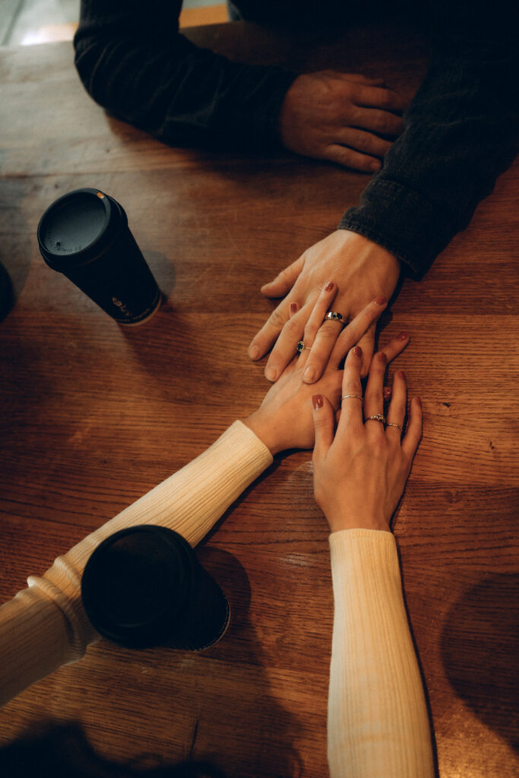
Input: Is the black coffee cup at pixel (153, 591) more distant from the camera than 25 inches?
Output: no
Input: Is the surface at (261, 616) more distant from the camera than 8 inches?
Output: yes
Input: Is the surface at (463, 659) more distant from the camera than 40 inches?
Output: no
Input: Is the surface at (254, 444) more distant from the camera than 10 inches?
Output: yes
